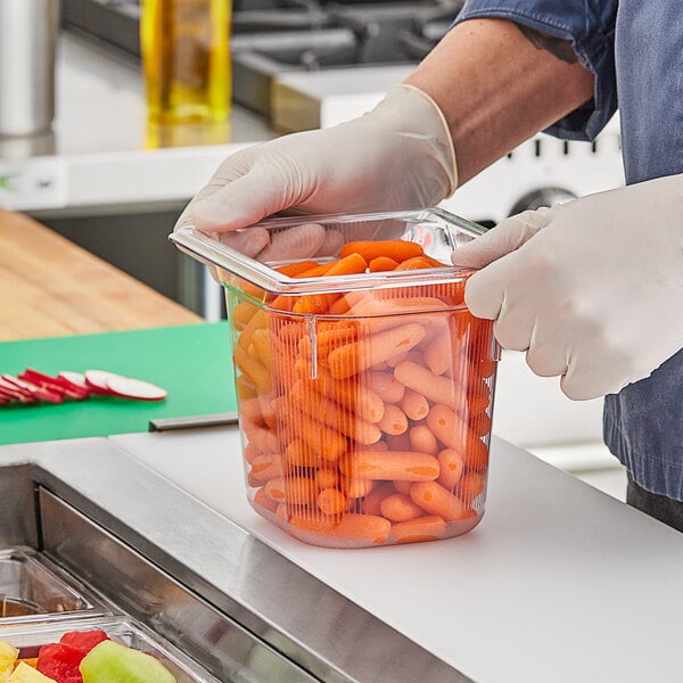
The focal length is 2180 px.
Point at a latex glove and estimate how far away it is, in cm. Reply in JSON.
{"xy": [331, 177], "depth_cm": 133.3}
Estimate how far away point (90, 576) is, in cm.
121.7
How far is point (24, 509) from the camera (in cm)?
127.2
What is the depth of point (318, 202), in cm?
134.2
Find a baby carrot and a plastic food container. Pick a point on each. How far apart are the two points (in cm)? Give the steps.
Baby carrot: at (392, 466), depth ≈ 111.8 cm
Plastic food container: at (360, 376), depth ≈ 110.7 cm
Gap across the image ≈ 4.9 cm
Depth gap = 111.8 - 110.7 = 1.1 cm
Distance = sqrt(gap across the image^2 + depth gap^2) = sqrt(4.9^2 + 1.1^2) = 5.0 cm
